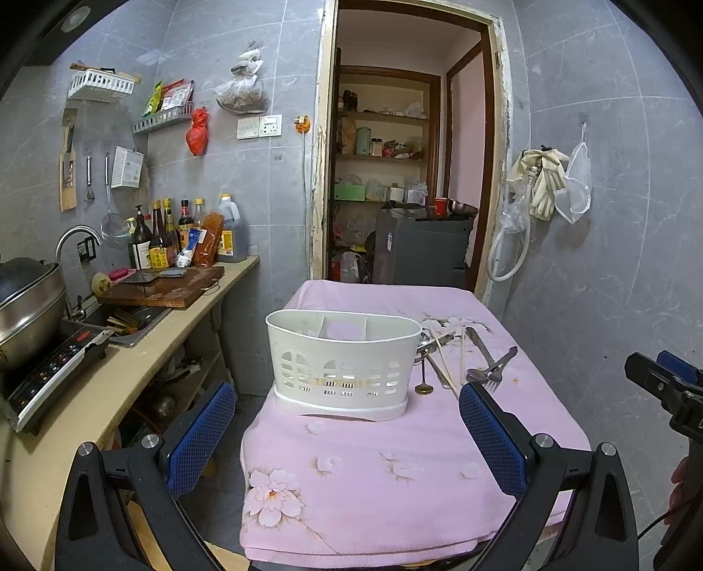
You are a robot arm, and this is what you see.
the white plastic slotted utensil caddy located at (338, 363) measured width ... 17cm
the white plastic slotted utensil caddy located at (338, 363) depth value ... 30cm
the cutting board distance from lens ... 60cm
